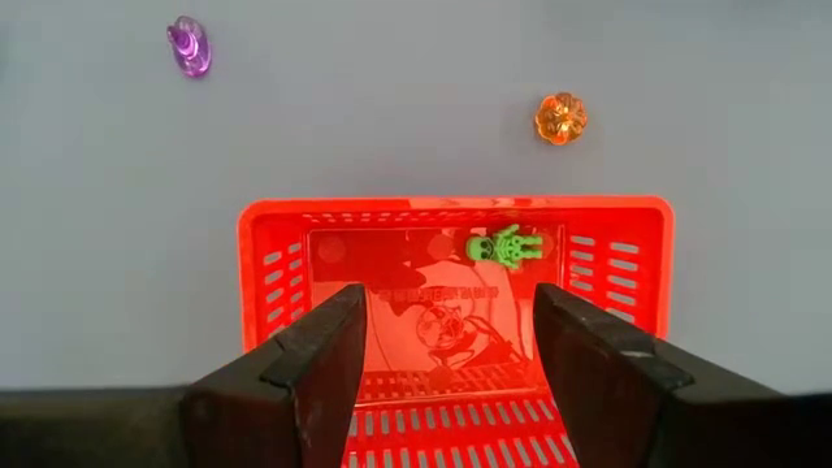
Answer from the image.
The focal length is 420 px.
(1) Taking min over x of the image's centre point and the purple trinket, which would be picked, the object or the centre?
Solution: The object
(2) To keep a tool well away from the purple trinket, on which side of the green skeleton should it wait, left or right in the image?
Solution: Right
